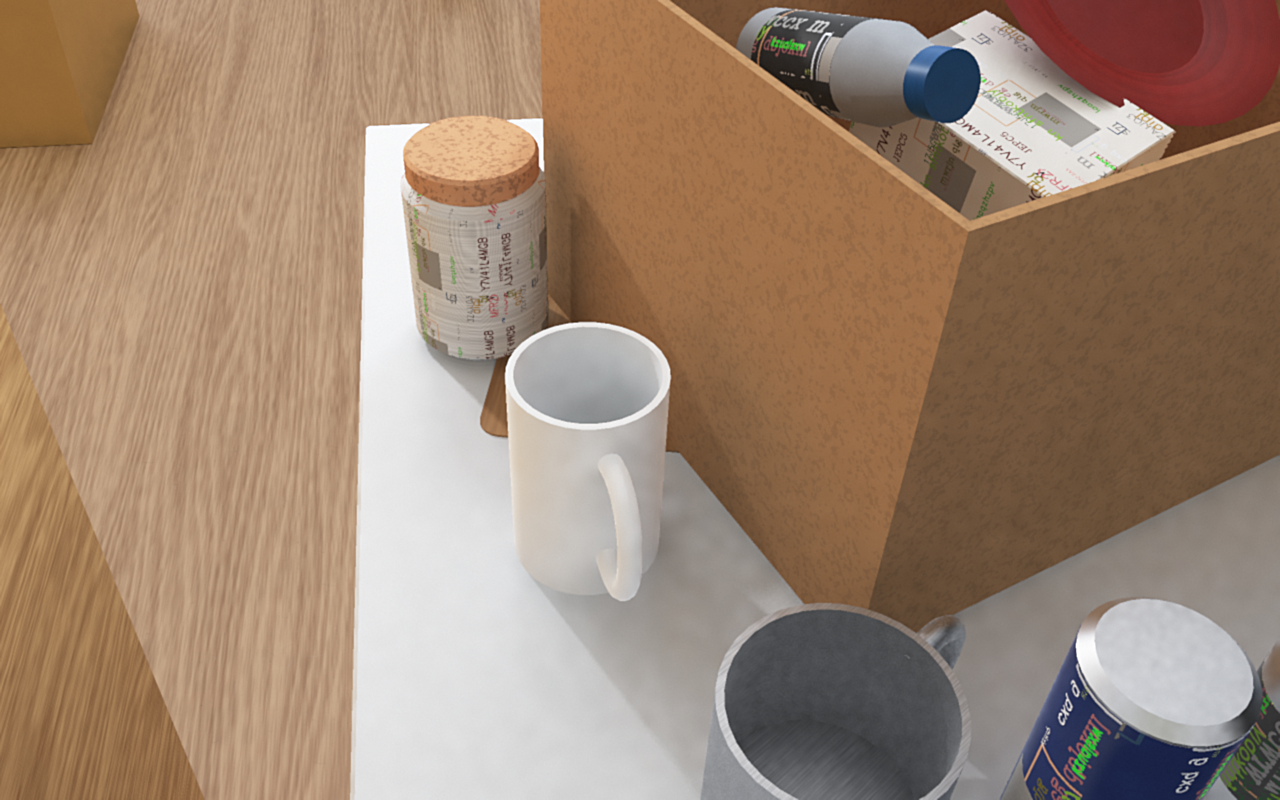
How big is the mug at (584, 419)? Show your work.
True span ~ 12.0 cm
Edges: (572, 593), (591, 323)
Span in the image = sqrt((591 - 572)**2 + (593 - 323)**2) = 271 px
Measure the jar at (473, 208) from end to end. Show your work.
True span ~ 12.8 cm
Edges: (471, 116), (477, 359)
Span in the image = sqrt((477 - 471)**2 + (359 - 116)**2) = 243 px
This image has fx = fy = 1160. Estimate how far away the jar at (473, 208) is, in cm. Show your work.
Depth = focal length * true span / span in the image = 1160 * 12.8 / 243 = 61.1 cm
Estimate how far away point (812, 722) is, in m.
0.47
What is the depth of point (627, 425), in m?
0.46
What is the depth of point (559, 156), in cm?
61.0
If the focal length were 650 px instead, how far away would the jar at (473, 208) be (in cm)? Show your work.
Depth = focal length * true span / span in the image = 650 * 12.8 / 243 = 34.2 cm
